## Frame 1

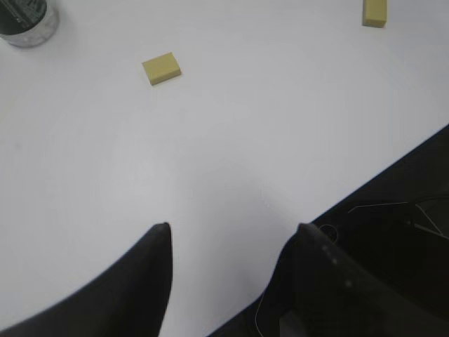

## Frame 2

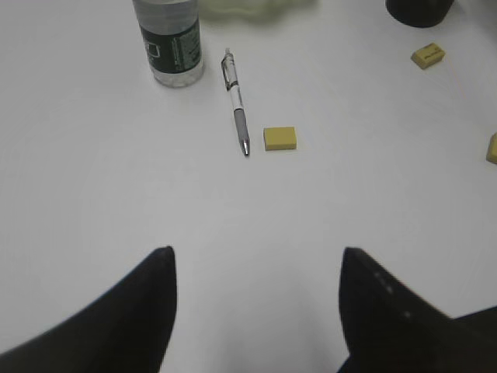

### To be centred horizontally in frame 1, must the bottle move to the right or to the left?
Right.

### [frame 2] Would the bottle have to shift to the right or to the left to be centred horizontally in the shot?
Right.

